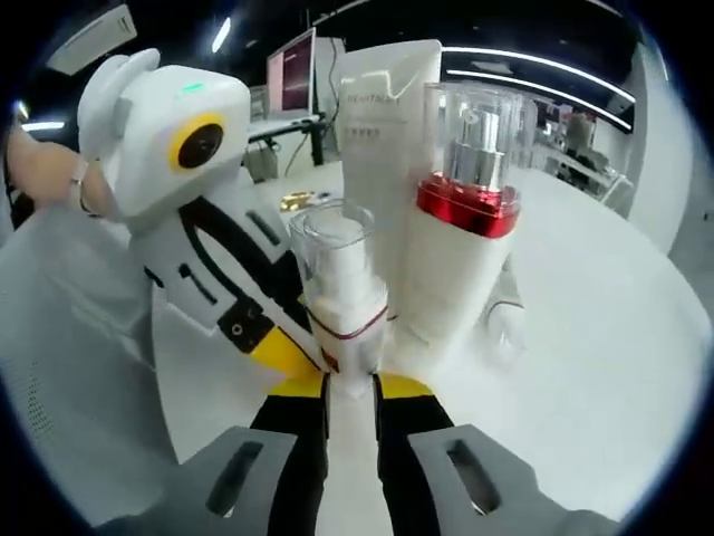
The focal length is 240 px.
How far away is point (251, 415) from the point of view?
0.424 ft

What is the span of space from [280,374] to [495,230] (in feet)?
0.528

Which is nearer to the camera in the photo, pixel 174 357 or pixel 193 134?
pixel 193 134

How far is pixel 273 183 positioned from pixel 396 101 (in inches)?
18.43

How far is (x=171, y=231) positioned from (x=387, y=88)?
12.3 cm

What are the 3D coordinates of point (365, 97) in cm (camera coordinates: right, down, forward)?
(0.6, -7.8, 8.7)

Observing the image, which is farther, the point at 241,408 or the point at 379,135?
the point at 241,408

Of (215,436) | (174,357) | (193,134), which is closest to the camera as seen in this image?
(193,134)

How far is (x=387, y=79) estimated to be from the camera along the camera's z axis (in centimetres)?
7.5

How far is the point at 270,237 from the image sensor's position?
0.436 feet

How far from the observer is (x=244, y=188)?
128 mm

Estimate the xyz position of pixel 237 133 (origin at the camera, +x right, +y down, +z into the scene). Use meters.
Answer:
(-0.054, -0.063, 0.088)

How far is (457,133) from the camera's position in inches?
2.59

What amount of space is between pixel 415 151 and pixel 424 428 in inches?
4.04

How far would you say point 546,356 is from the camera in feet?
0.470

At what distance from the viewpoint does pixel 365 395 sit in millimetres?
142

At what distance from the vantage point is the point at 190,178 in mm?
82

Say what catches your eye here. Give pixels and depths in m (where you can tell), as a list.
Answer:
- white round table (602, 335)
- monitor (290, 72): 0.458 m
